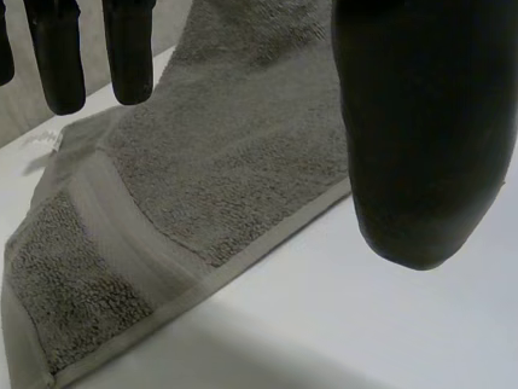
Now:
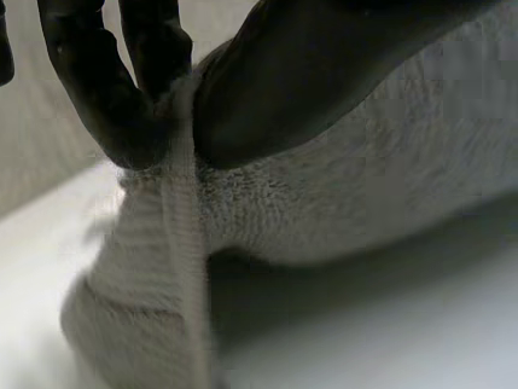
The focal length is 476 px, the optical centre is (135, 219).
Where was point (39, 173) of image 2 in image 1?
out of view
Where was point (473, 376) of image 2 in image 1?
[332, 268]
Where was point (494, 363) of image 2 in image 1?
[350, 257]
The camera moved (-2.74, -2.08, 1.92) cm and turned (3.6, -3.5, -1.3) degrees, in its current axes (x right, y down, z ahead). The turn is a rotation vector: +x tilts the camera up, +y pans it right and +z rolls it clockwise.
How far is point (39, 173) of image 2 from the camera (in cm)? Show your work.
Match in image 1: out of view, so can't triangulate
Depth ≈ 66.4 cm
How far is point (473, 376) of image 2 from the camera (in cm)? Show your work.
Match in image 1: (332, 268)
Lens distortion: too large to triangulate
Depth ≈ 16.1 cm
